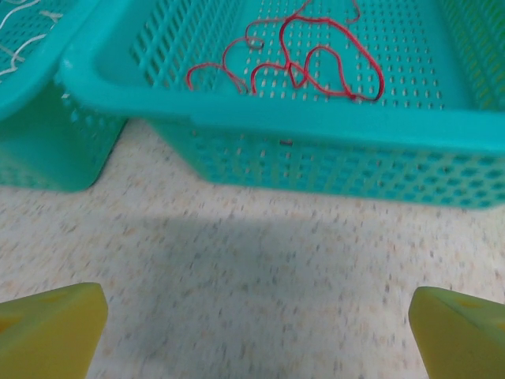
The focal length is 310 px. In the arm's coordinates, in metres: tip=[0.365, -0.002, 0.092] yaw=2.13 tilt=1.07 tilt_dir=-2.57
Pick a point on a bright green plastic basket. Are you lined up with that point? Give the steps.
Bright green plastic basket: pixel (427, 145)
Where the gripper would land if lowered vertically: (260, 341)
Error right in the image ~ 0.055 m
Error up in the image ~ 0.042 m
Image right, in the arm's axes = (cos(yaw), sin(yaw)) = (cos(2.13), sin(2.13)) = (-0.531, 0.848)
Image up, in the arm's axes = (-sin(yaw), cos(yaw)) = (-0.848, -0.531)
Move = error right * image right + error up * image up = 0.055 * (-0.531, 0.848) + 0.042 * (-0.848, -0.531) = (-0.065, 0.024) m
New position = tip + move = (0.365, -0.002) + (-0.065, 0.024) = (0.300, 0.022) m
Length of the move = sqrt((-0.065)**2 + 0.024**2) = 0.069 m
Lined up (within 0.02 m)? 0.069 >= 0.02, so no
